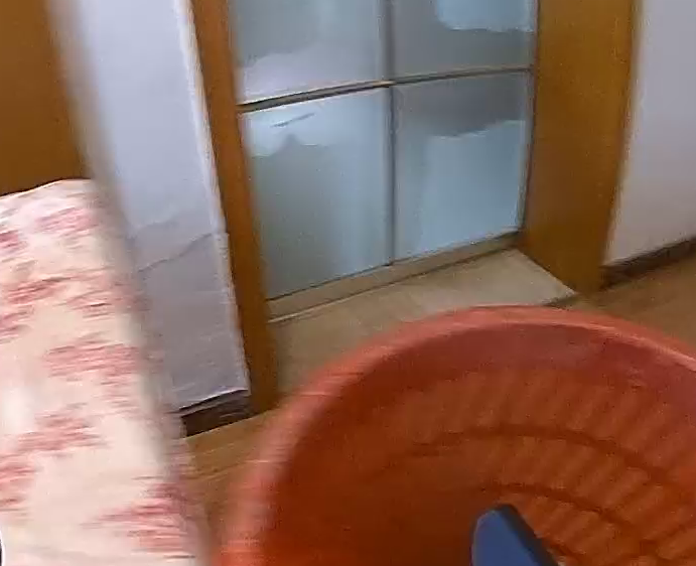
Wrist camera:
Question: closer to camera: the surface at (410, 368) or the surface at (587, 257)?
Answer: Going with the surface at (410, 368).

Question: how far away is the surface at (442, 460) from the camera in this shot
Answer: Roughly 0.36 m from the viewpoint.

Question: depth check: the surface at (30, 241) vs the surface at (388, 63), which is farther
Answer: That would be the surface at (388, 63).

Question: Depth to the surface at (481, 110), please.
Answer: Roughly 1.59 m from the viewpoint.

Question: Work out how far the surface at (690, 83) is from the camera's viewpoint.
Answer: Looks like 1.49 m.

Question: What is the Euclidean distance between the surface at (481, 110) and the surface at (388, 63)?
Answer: Around 0.32 m, point to point.

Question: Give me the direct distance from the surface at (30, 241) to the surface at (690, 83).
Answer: 1.71 m or so.

